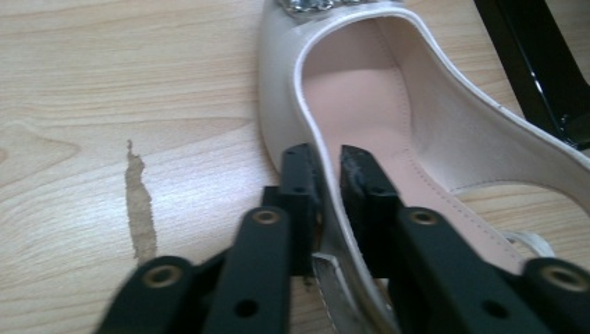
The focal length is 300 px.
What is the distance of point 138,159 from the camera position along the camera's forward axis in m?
0.127

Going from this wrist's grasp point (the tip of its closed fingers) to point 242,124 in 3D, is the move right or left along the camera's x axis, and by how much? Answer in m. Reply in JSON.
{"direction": "left", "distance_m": 0.034}

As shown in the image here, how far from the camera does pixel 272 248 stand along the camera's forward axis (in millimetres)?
63

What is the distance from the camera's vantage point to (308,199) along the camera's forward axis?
0.079 m

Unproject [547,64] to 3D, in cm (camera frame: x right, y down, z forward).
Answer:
(14.8, -6.0, 17.6)

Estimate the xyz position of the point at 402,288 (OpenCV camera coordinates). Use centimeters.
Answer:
(2.6, 2.9, 7.1)

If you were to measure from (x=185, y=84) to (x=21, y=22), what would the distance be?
73mm

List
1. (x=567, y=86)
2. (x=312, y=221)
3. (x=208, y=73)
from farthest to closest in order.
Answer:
(x=567, y=86) → (x=208, y=73) → (x=312, y=221)

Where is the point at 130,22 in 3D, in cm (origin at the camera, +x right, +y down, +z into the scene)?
(-7.8, -6.8, 14.2)

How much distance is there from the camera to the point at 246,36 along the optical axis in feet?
0.503

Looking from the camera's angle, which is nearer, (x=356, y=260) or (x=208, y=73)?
(x=356, y=260)

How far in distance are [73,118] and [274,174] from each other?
0.289ft

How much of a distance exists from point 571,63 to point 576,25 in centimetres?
5.5

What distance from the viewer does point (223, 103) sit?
0.141 metres

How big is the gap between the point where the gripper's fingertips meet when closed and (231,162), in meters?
0.045

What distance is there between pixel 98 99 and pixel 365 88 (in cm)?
12.5

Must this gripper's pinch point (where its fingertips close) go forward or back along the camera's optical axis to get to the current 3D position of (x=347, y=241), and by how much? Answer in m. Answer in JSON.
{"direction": "back", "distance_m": 0.031}

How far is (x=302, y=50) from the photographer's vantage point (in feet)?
0.362

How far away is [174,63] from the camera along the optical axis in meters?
0.141

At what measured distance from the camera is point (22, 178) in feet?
0.382

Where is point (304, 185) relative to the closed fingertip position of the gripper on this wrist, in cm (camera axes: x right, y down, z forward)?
(-0.7, -0.2, -3.1)

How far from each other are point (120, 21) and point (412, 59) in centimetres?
13.8

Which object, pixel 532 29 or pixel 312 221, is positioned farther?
pixel 532 29

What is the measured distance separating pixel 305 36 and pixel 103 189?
10.1 centimetres

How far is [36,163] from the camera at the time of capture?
11.9 centimetres

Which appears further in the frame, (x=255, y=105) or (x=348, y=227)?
(x=255, y=105)

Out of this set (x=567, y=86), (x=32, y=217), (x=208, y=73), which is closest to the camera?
(x=32, y=217)
